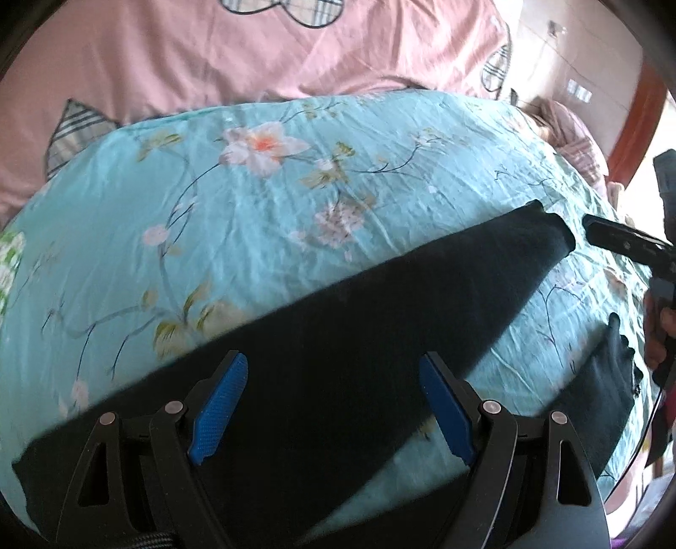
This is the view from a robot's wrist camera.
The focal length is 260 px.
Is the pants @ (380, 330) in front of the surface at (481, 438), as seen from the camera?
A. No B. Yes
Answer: A. No
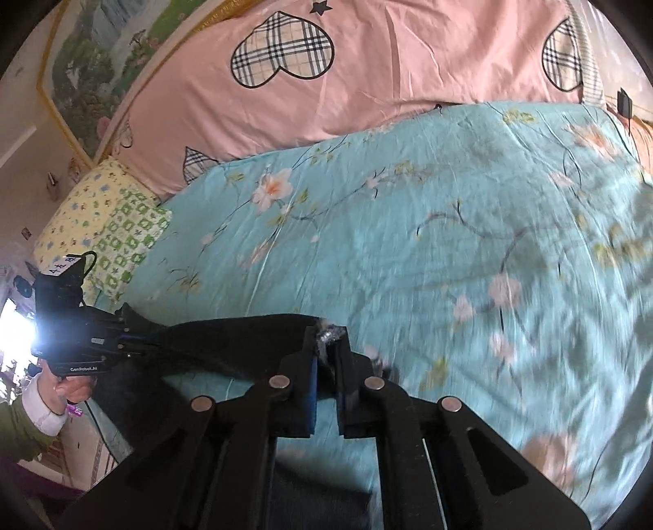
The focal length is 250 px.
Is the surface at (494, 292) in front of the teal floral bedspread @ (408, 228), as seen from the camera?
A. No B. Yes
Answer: B. Yes
